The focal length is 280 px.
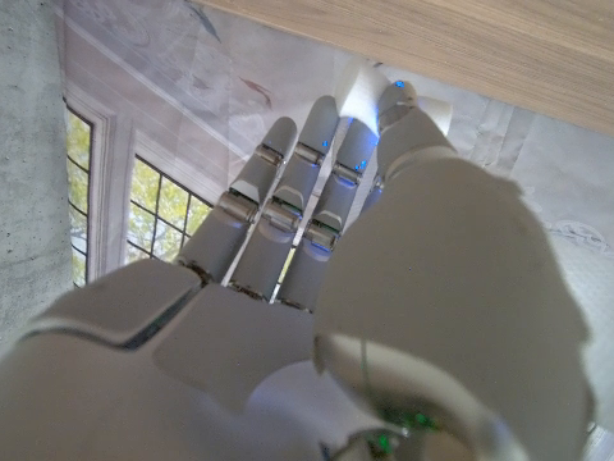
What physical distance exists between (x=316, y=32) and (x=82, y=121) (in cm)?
41.3

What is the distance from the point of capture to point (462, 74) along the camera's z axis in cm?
39.0

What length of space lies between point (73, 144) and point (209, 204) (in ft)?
0.858

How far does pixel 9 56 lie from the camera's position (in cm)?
49.6

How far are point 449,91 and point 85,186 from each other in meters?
0.635

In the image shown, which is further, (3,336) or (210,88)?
(3,336)

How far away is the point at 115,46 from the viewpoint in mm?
454

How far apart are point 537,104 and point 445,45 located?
0.183 metres

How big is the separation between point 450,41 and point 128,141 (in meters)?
0.490

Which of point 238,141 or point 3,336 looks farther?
point 3,336

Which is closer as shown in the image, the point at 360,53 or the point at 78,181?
the point at 360,53

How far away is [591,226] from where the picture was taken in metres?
0.449

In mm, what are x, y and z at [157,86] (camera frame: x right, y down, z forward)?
(-236, -210, 457)

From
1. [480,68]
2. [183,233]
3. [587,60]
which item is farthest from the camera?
[183,233]

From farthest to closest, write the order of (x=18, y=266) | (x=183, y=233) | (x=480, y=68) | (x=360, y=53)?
1. (x=18, y=266)
2. (x=183, y=233)
3. (x=360, y=53)
4. (x=480, y=68)

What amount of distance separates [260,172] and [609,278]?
620 millimetres

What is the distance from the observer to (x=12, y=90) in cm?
51.2

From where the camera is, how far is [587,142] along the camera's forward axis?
1.434 ft

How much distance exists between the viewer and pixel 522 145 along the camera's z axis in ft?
1.450

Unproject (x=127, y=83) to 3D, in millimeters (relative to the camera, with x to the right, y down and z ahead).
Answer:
(-288, -216, 463)

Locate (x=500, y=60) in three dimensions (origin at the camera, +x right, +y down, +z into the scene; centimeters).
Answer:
(21.9, -17.7, 32.7)

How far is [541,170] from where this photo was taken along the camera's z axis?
443 millimetres

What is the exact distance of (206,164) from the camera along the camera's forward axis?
0.473 meters
